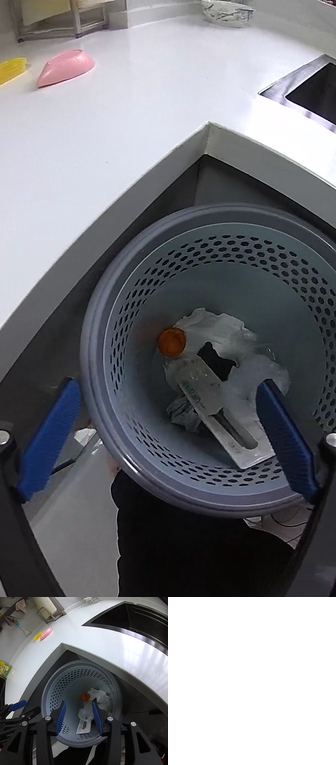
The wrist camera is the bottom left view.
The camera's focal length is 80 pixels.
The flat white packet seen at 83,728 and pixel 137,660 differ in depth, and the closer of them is pixel 137,660.
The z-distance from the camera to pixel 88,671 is 277 mm.
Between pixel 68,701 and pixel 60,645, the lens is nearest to pixel 60,645.
